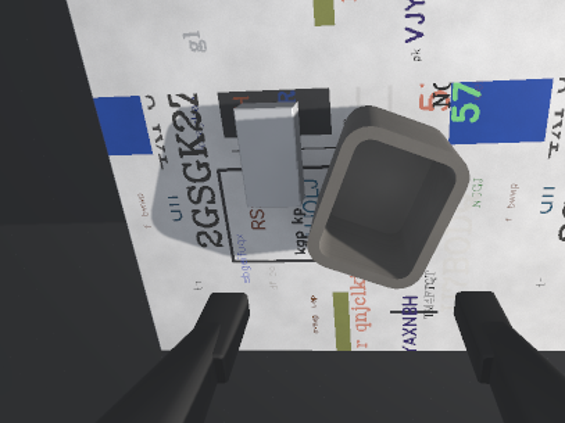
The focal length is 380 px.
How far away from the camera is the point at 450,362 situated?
1.250 metres

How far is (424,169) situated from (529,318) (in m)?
0.156

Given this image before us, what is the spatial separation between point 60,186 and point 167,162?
107.7 cm

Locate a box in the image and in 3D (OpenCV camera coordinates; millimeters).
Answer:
(271, 154), at (-5, -37, 242)

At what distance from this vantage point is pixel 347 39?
219 millimetres

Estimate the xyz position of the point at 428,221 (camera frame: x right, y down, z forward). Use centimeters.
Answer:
(8.8, 0.6, 21.7)

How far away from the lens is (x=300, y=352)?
1.341 m

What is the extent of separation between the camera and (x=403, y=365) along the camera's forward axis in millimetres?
1290

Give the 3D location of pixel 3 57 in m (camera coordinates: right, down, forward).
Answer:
(-0.706, -0.405, 1.056)

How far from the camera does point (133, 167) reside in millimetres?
289

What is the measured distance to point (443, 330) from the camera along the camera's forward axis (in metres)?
0.305

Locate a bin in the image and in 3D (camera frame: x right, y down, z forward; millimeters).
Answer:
[386, 199], at (75, -9, 259)

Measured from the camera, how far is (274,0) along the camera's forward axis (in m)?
0.218

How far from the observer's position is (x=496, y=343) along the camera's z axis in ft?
0.270
